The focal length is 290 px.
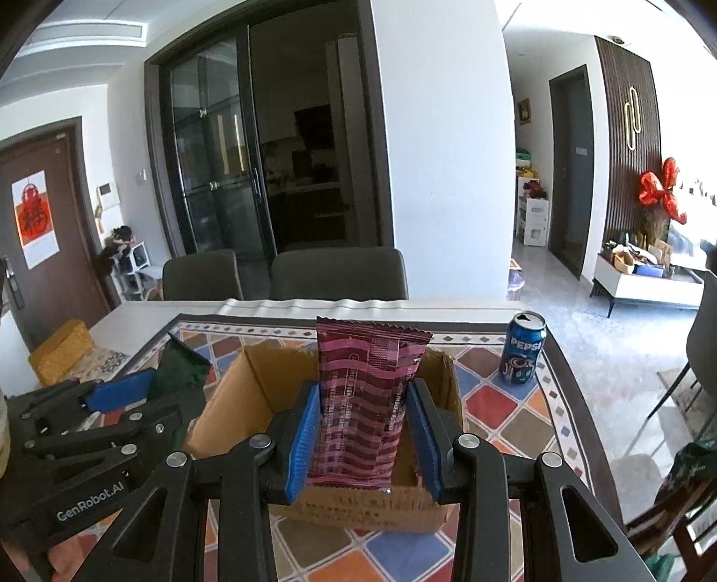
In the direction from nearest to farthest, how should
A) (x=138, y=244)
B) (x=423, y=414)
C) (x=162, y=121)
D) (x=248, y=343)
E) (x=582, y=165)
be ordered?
(x=423, y=414), (x=248, y=343), (x=162, y=121), (x=138, y=244), (x=582, y=165)

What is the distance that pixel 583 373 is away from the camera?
47.72 inches

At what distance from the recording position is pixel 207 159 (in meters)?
1.513

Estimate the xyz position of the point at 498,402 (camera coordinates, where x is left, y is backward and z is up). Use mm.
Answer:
(-211, -375, -165)

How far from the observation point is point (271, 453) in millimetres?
71

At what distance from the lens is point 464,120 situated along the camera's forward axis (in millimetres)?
1067

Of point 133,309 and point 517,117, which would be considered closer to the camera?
point 133,309

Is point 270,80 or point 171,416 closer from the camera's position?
point 171,416

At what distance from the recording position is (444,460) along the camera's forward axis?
6.8 centimetres

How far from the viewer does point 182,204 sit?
1.656 m

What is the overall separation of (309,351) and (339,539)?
0.219 m

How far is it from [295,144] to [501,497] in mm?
3746

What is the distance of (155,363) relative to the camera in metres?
0.542

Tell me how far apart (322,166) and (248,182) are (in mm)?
1955

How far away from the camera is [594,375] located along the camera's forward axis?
46.40 inches

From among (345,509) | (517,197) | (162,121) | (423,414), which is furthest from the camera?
(517,197)

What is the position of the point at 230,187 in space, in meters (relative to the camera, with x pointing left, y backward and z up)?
(0.785, -1.573, 0.646)

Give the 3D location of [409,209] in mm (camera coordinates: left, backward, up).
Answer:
(-236, -1313, 387)

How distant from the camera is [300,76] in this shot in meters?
2.636

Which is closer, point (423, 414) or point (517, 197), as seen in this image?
point (423, 414)

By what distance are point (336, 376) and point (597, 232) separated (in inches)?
106.17

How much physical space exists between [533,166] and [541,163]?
0.275 metres

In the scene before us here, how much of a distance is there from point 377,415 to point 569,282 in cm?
284.5
